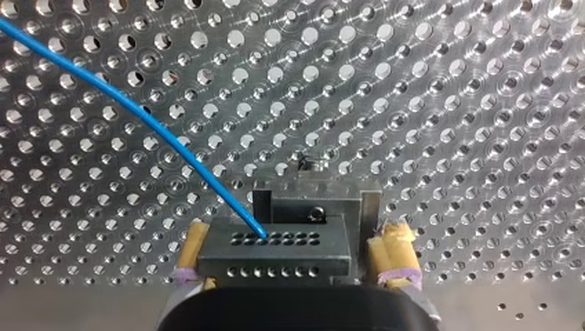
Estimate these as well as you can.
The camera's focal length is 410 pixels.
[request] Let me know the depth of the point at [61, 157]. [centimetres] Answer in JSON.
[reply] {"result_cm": 26.5}
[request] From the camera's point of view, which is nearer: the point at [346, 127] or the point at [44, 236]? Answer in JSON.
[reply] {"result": "point at [346, 127]"}
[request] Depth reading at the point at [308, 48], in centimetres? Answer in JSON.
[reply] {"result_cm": 23.1}
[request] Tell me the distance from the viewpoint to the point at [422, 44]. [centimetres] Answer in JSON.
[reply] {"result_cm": 22.7}
